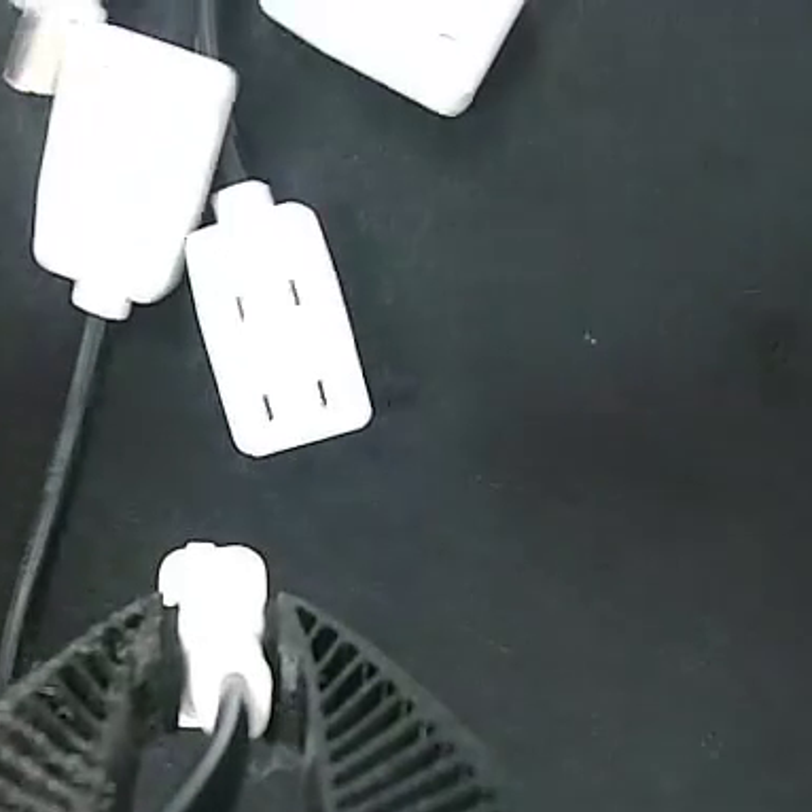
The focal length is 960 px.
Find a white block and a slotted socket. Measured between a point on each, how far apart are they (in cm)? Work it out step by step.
White block: pixel (128, 179), depth ~ 19.9 cm
Slotted socket: pixel (283, 352), depth ~ 20.9 cm
Offset in the image plane ~ 4.7 cm
Depth offset = 20.9 - 19.9 = 1.0 cm
Straight-line distance = sqrt(offset in the image plane**2 + depth offset**2) = sqrt(4.7**2 + 1.0**2) = 4.8 cm
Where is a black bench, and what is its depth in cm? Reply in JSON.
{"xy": [668, 425], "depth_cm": 22.6}
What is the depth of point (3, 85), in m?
0.212
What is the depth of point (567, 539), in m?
0.232
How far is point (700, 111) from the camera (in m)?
0.211
